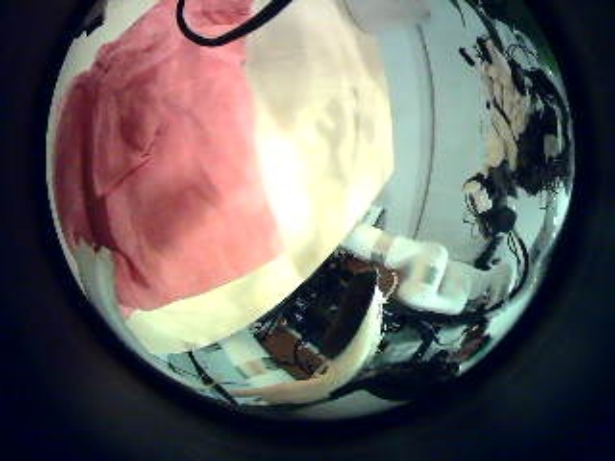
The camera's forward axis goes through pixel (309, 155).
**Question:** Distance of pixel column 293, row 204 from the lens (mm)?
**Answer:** Looks like 225 millimeters.

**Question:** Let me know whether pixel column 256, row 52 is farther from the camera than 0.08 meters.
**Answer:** yes

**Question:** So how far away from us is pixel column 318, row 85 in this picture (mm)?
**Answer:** Looks like 235 millimeters.

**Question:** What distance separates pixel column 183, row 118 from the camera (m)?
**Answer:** Maybe 0.075 meters.

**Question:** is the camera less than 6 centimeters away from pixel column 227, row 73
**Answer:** no

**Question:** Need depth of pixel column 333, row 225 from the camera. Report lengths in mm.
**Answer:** It's 310 millimeters away.

